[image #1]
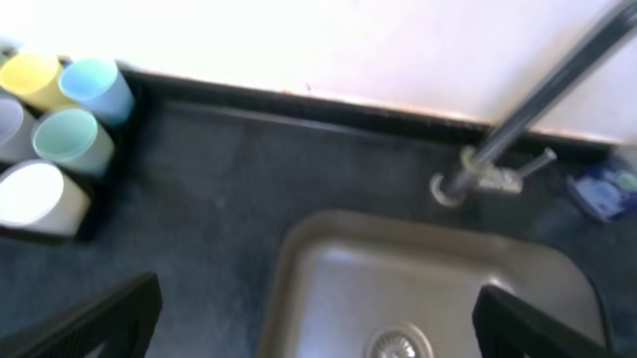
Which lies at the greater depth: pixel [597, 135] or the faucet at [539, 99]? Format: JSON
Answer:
{"result": "pixel [597, 135]"}
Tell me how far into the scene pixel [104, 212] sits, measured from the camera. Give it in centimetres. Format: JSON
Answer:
{"result_cm": 45.5}
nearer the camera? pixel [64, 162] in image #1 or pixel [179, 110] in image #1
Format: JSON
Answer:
{"result": "pixel [64, 162] in image #1"}
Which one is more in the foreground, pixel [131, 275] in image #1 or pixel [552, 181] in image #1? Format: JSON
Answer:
{"result": "pixel [131, 275] in image #1"}
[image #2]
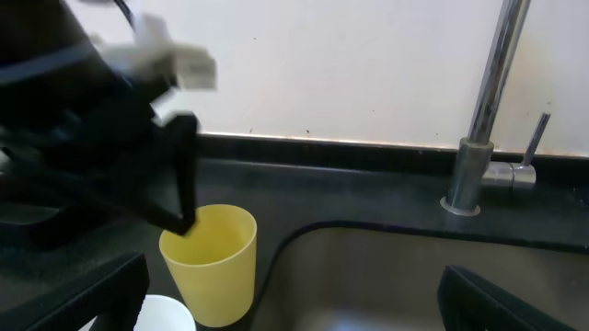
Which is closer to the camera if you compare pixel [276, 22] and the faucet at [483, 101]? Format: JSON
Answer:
{"result": "faucet at [483, 101]"}
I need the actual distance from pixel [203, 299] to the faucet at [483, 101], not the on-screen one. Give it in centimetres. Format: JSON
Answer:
{"result_cm": 34.3}
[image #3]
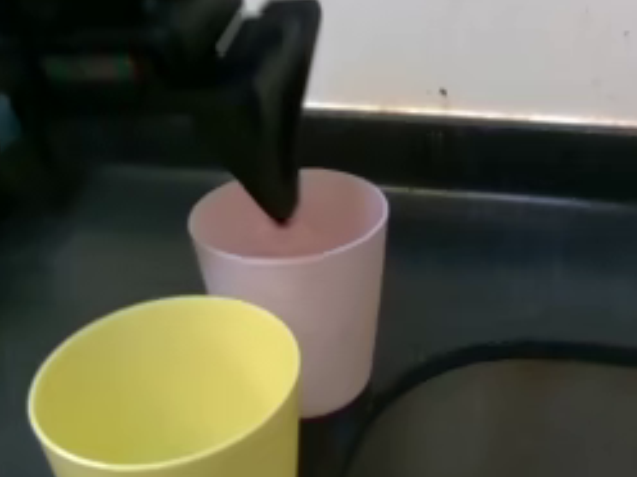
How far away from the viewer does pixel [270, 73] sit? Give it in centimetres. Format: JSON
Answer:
{"result_cm": 25.4}
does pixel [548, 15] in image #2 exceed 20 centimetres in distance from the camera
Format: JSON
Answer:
{"result": true}
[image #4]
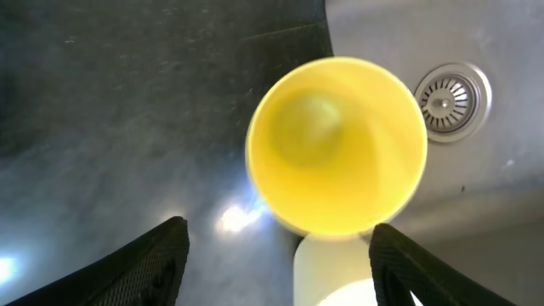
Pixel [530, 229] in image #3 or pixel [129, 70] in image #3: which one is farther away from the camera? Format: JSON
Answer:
{"result": "pixel [530, 229] in image #3"}
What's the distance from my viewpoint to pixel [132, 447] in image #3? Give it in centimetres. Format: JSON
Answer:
{"result_cm": 28.5}
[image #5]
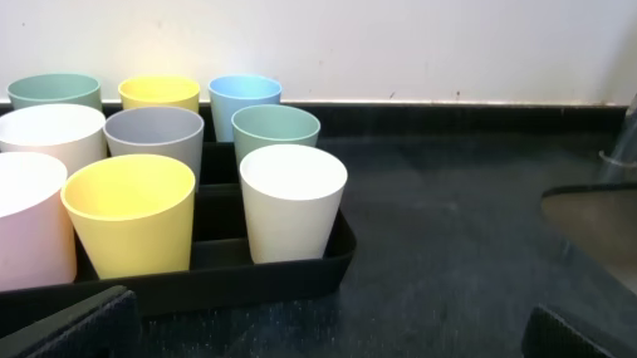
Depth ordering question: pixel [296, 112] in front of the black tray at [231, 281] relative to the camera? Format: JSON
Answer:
{"result": false}
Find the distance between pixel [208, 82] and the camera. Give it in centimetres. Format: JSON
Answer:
{"result_cm": 47.4}
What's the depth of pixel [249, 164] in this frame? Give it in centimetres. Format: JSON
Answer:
{"result_cm": 30.1}
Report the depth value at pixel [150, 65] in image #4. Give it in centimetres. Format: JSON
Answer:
{"result_cm": 18.3}
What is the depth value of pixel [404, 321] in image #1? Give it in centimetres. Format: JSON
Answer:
{"result_cm": 40.7}
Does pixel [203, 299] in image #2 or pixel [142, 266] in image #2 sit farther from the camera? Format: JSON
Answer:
{"result": "pixel [203, 299] in image #2"}
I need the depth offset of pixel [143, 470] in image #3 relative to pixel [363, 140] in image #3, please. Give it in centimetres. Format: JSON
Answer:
{"result_cm": -29.3}
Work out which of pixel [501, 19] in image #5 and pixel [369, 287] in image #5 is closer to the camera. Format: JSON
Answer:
{"result": "pixel [369, 287] in image #5"}
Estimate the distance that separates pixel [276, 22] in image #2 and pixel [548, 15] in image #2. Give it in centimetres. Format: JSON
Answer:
{"result_cm": 35.6}
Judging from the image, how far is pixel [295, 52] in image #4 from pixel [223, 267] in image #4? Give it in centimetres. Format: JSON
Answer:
{"result_cm": 16.6}
